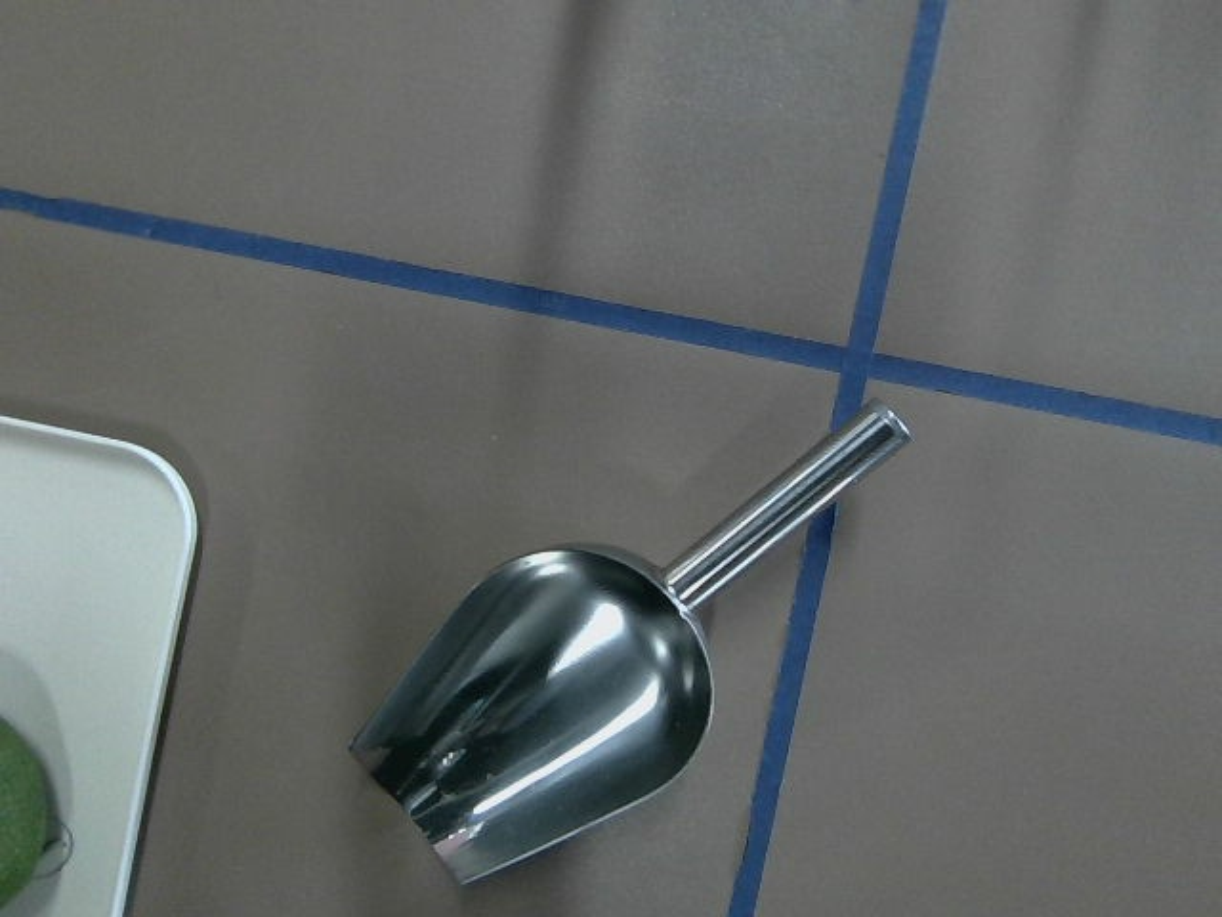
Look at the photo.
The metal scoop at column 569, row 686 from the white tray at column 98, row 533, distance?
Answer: approximately 20.0 cm
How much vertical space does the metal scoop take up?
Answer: approximately 5.3 cm
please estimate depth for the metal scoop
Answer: approximately 32.7 cm
